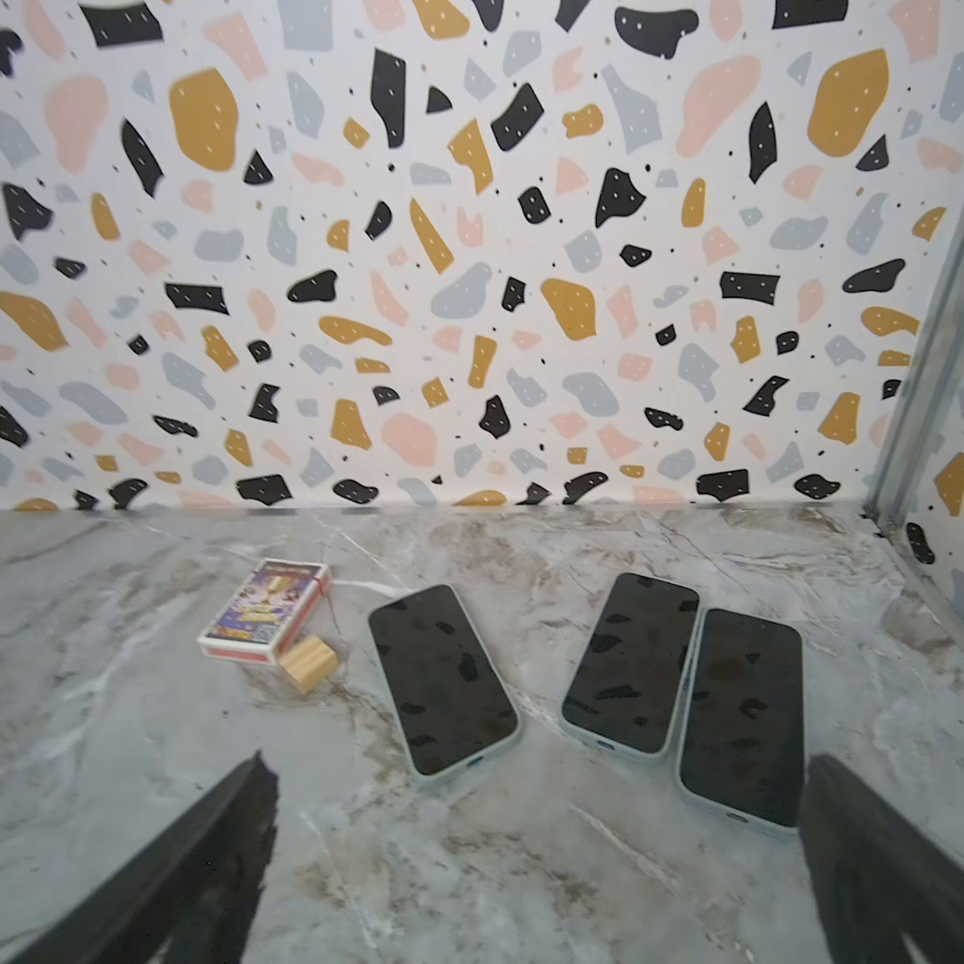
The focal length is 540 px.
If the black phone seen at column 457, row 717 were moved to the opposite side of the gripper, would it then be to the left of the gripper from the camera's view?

no

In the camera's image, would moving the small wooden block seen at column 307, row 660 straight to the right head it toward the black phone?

yes

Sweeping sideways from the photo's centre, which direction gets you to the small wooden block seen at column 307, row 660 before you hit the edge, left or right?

left

